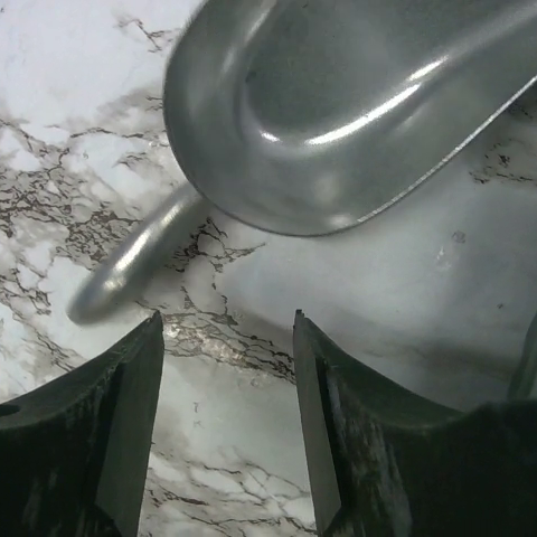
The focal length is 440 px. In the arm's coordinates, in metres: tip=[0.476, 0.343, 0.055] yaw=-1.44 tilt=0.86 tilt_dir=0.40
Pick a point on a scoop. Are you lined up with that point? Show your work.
Scoop: at (332, 111)
Where the gripper would land if lowered vertically: (254, 314)
Gap right in the picture: about 0.033 m
Gap up in the picture: about 0.075 m
Picture right, in the arm's axes = (cos(yaw), sin(yaw)) = (cos(-1.44), sin(-1.44)) = (0.130, -0.991)
Picture up, in the arm's axes = (-sin(yaw), cos(yaw)) = (0.991, 0.130)
Move = gap right * picture right + gap up * picture up = 0.033 * (0.130, -0.991) + 0.075 * (0.991, 0.130) = (0.079, -0.023) m
Target = tip + move = (0.476, 0.343) + (0.079, -0.023) = (0.555, 0.320) m
Distance to move = sqrt(0.079^2 + (-0.023)^2) = 0.082 m
Lined up (within 0.02 m)? 0.082 >= 0.02, so no
